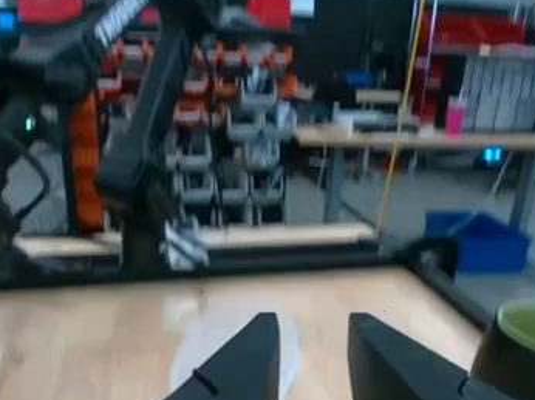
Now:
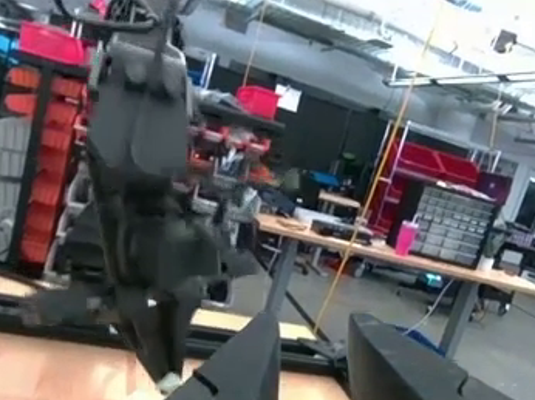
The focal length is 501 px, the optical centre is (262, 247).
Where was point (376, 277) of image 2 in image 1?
[431, 167]
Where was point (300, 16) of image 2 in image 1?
out of view
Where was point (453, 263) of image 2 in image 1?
[511, 132]
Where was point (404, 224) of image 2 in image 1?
[451, 104]
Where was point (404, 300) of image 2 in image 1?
[464, 186]
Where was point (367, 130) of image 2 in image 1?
[393, 14]
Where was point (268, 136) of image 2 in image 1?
[289, 43]
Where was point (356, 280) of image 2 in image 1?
[410, 175]
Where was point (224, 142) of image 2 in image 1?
[245, 62]
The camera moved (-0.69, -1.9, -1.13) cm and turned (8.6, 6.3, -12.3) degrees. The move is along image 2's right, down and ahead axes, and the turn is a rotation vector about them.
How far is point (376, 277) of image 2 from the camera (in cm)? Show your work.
Same point in image 1: (431, 167)
Lens distortion: small
With the camera's turn undone = (431, 167) rotated by (-8.6, -6.3, 12.3) degrees = (376, 274)
Parallax in y = 274 - 277 = -3 px, too small to triangulate
Estimated depth ≈ 497.1 cm
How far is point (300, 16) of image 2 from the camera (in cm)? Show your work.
Same point in image 1: out of view, so can't triangulate
Estimated depth ≈ 489.5 cm
